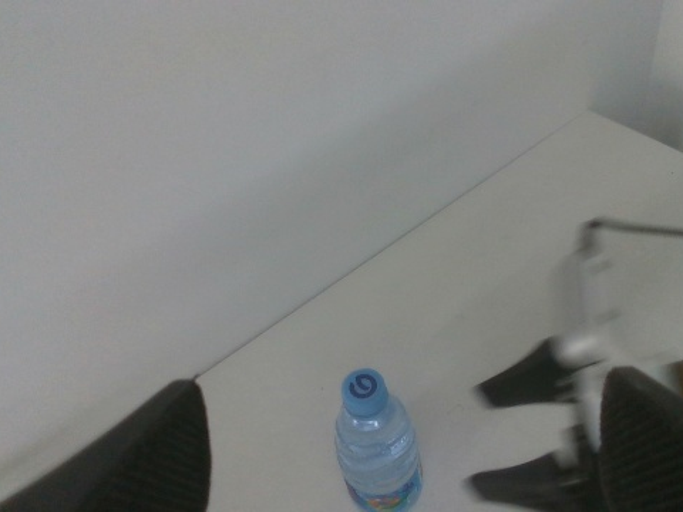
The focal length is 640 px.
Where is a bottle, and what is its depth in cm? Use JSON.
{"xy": [382, 458], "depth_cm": 47.9}
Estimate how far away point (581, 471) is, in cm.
38.4
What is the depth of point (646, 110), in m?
1.024
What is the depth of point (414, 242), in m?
0.776
